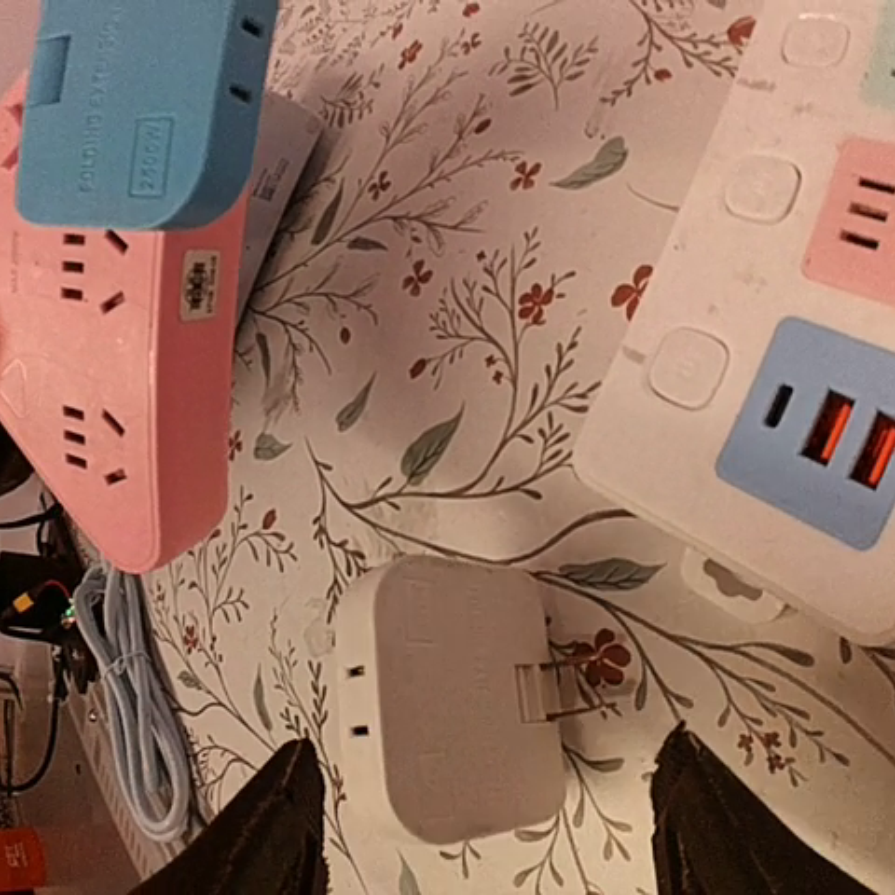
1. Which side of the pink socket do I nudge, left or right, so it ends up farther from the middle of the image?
right
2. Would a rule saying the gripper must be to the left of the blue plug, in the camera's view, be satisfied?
no
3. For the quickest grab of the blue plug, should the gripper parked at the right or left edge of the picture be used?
left
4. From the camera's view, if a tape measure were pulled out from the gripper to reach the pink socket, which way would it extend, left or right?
left
